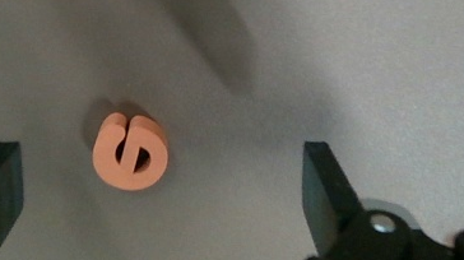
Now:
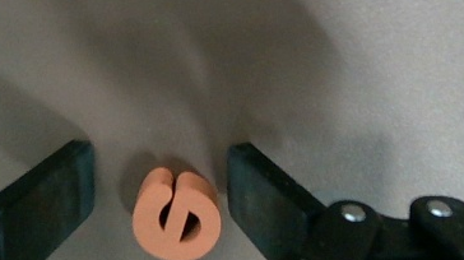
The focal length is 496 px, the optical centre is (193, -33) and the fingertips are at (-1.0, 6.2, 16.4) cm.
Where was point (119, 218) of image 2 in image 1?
[81, 155]
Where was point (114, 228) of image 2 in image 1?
[76, 163]
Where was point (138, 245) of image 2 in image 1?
[97, 176]
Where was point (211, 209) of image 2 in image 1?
[159, 145]
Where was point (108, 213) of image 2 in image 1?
[72, 151]
